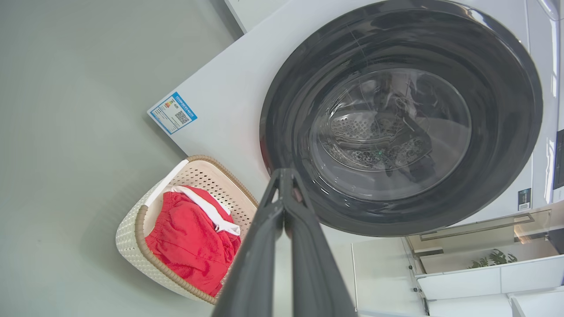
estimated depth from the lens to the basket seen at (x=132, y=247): 33.3 cm
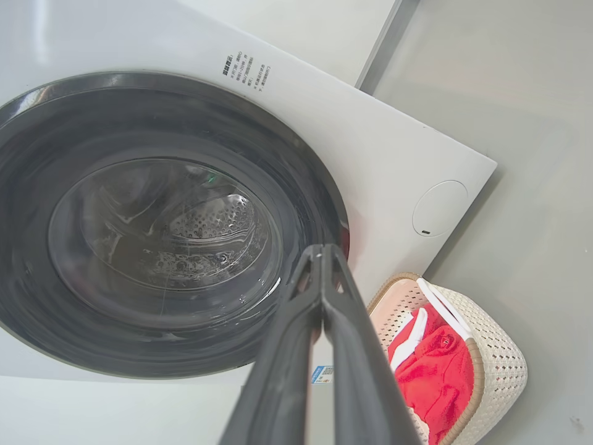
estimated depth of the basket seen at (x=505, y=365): 34.2 cm
